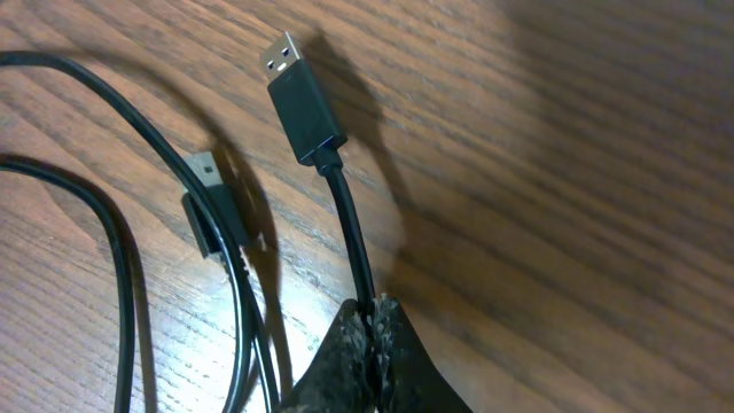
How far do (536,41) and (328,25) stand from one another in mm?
68

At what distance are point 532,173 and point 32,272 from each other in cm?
17.5

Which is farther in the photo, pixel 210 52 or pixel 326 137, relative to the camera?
pixel 210 52

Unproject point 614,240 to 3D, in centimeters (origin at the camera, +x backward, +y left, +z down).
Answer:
(-11.4, -7.7, 1.1)

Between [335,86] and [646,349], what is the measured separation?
12.7 centimetres

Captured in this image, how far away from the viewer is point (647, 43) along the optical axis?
0.12 m

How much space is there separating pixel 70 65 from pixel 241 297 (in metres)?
0.10

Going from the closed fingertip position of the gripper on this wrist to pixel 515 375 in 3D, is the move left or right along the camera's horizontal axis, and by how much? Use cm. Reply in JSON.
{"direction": "right", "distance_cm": 4.8}

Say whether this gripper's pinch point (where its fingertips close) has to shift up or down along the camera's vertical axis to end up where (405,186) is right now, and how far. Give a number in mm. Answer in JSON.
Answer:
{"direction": "up", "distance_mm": 41}

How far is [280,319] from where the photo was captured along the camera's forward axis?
12.3 cm

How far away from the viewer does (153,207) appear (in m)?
0.13

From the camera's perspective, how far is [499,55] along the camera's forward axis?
119 mm

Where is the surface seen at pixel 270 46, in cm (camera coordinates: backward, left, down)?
(-11.4, 2.9, -4.9)

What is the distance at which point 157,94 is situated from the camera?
0.423ft

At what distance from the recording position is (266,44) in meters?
0.13

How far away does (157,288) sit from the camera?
127mm

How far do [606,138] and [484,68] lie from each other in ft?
0.14

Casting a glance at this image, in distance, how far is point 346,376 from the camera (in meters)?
0.06

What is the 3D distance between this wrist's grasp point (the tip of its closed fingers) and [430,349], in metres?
0.03

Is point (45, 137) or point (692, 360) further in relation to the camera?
point (45, 137)

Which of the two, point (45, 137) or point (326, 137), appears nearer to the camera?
point (326, 137)

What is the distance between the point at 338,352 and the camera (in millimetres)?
68

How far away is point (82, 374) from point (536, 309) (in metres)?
0.15

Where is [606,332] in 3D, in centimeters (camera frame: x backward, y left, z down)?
(-11.3, -7.5, 3.9)

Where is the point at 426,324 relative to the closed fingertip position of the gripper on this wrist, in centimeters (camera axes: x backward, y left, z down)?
(-2.3, -2.0, 0.3)
